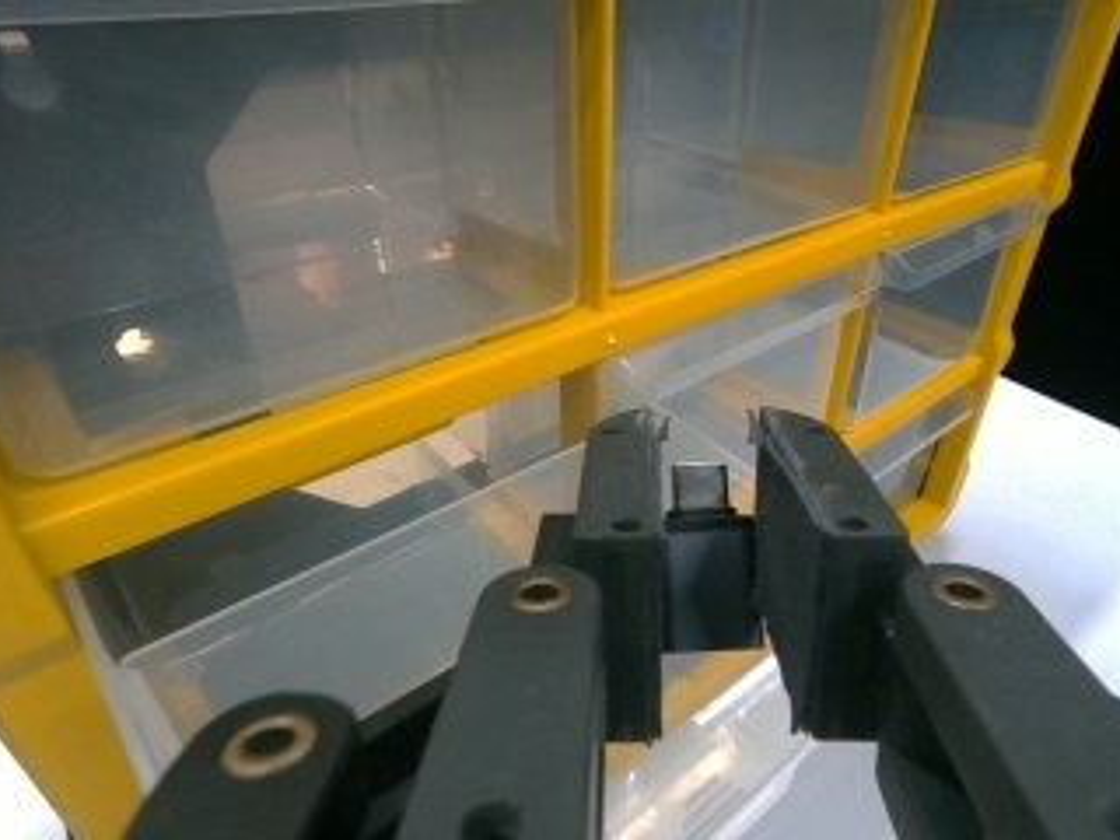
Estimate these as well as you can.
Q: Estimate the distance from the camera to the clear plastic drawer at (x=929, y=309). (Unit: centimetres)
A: 32.3 cm
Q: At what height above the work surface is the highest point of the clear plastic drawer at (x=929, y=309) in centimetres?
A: 19.5 cm
